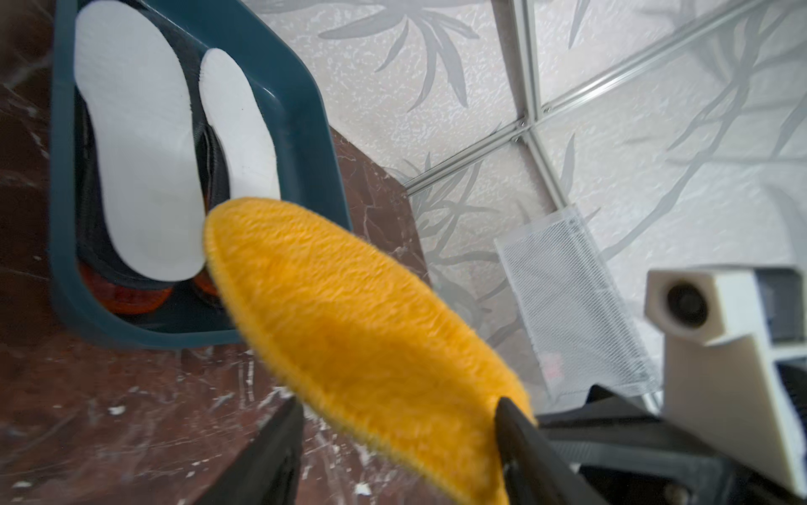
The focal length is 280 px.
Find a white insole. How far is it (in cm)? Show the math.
Location: (130, 79)
Edge pixels: (96, 149), (192, 128)
Apparent size = √((192 − 96)² + (149 − 128)²) = 98 px
Actual size ≈ 7.4 cm
Distance = focal length × actual size ÷ apparent size = 280 × 7.4 ÷ 98 = 21.1 cm
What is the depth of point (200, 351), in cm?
23.3
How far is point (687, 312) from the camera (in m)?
0.14
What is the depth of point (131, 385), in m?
0.19
